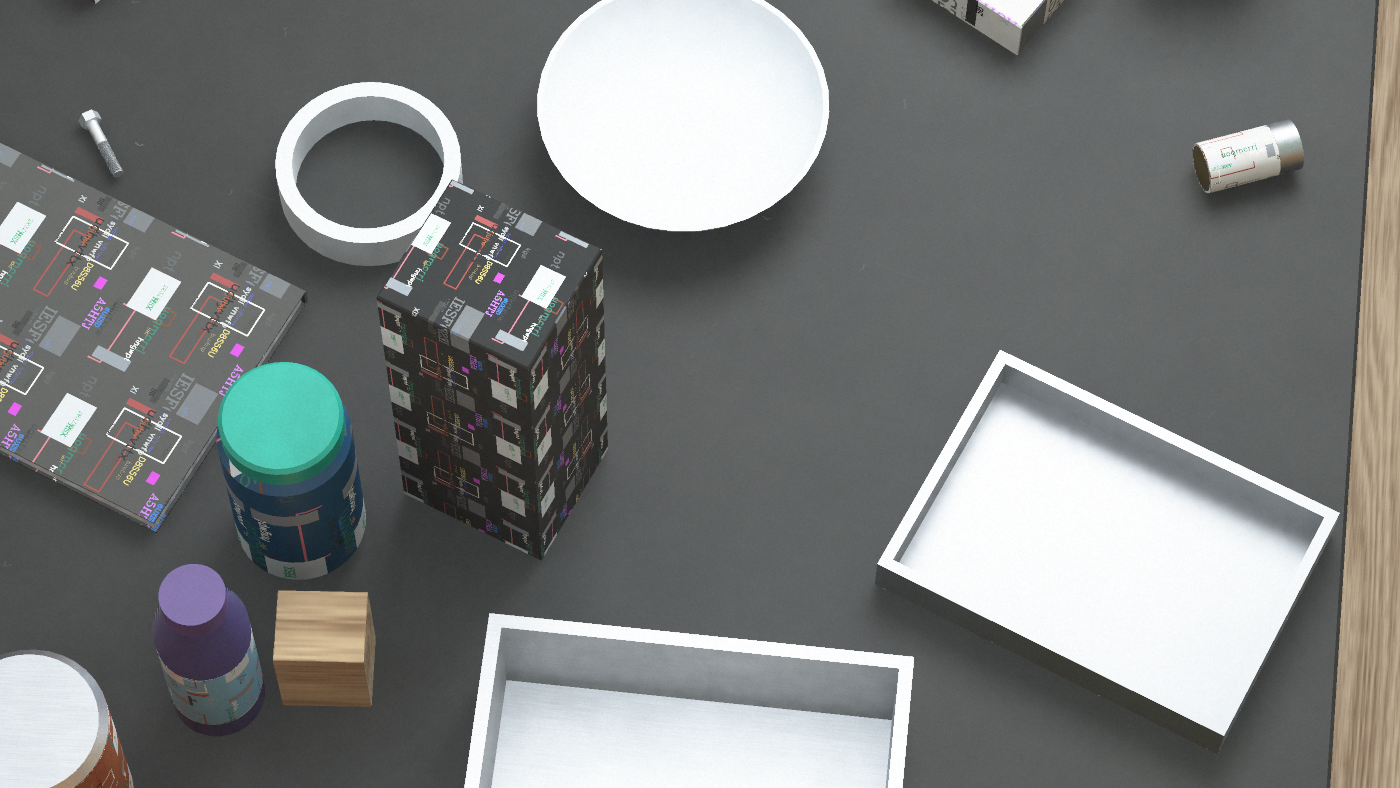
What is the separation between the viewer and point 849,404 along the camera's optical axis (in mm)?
1925

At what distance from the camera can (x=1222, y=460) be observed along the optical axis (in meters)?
1.887

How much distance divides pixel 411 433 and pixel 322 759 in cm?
15.9

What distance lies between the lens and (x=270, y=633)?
1869 mm

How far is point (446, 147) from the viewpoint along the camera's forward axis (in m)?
1.960

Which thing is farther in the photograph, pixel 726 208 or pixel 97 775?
pixel 726 208

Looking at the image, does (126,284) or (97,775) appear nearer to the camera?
(97,775)

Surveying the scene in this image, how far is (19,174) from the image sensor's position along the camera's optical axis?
1.965m

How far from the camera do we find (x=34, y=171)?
77.41 inches

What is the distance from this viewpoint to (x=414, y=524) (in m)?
1.894

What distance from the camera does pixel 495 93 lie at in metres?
2.002

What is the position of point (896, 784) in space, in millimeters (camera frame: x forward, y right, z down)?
(1766, 88, 176)

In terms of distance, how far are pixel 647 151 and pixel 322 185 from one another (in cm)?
16.5

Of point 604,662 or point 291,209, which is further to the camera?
point 291,209

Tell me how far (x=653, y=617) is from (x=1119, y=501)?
233 millimetres

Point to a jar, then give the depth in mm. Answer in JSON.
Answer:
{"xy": [291, 470], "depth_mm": 1775}

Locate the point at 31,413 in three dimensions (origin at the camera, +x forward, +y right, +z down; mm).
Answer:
(1906, -325, 9)

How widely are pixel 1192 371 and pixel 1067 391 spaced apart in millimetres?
73
